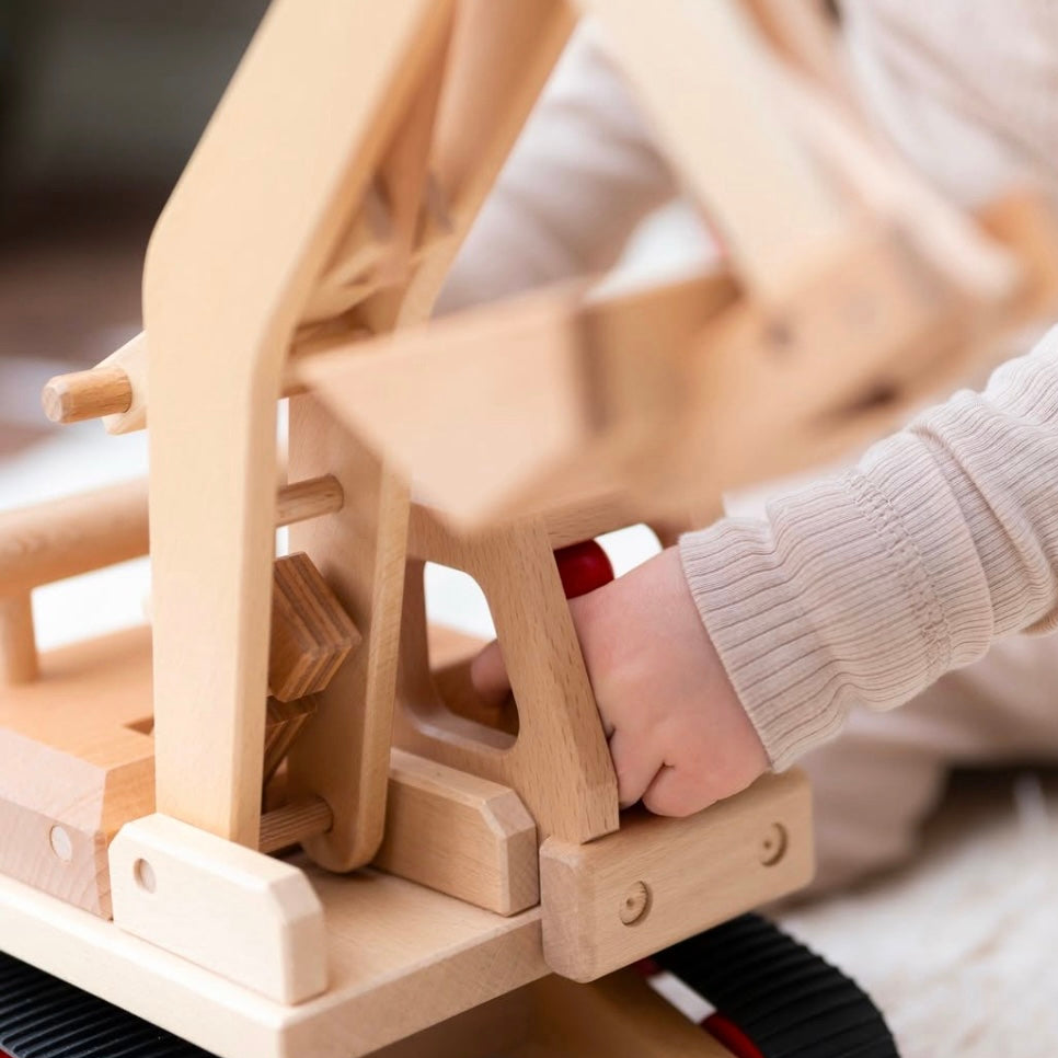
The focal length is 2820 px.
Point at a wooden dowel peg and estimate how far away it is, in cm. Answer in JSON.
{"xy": [88, 395], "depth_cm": 66.2}
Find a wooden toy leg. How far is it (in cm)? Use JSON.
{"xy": [538, 682], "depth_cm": 66.8}
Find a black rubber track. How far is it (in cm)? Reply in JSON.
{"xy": [802, 1043], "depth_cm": 71.3}
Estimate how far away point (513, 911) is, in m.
0.673
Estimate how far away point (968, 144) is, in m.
0.912
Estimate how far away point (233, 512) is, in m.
0.624
